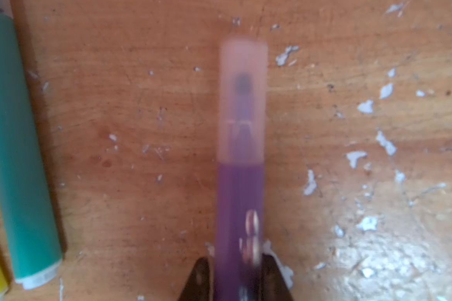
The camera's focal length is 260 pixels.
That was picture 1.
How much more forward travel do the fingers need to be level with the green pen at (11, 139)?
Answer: 2.4cm forward.
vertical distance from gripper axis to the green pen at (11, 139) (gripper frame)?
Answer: Looks like 3.8cm up.
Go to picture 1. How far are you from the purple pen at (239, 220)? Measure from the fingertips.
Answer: The purple pen at (239, 220) is 2.1cm away.
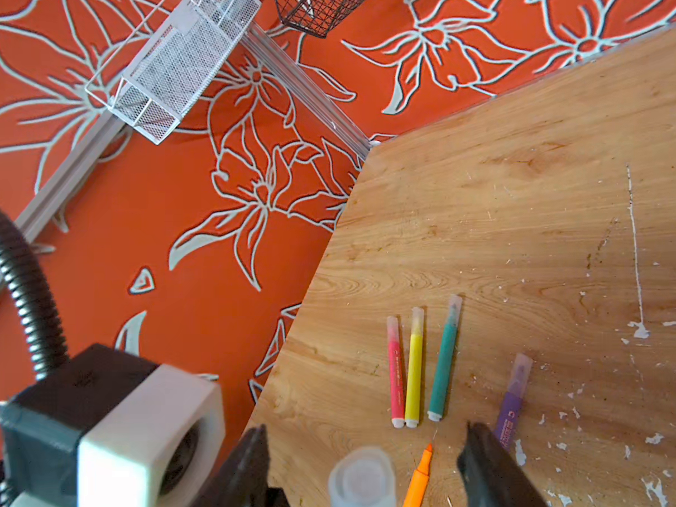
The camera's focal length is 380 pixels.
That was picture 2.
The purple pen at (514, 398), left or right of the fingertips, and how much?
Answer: Looks like 13.8cm to the right.
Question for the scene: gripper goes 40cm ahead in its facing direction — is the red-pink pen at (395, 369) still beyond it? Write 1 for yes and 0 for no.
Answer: 0
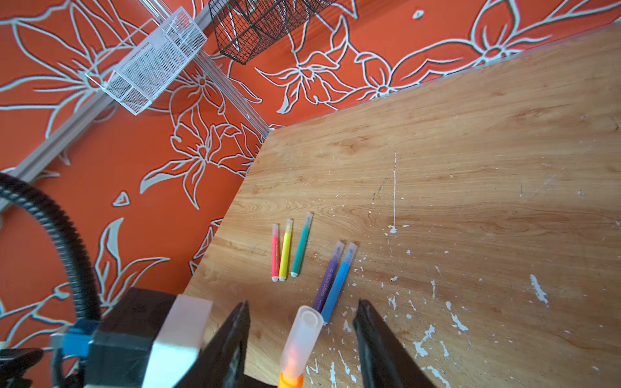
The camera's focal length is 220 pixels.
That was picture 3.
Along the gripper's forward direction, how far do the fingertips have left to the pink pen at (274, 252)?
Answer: Close to 31.8cm.
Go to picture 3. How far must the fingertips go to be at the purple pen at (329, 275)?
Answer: approx 31.2cm
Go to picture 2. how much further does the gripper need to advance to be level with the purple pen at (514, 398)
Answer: Something like 17.8cm.
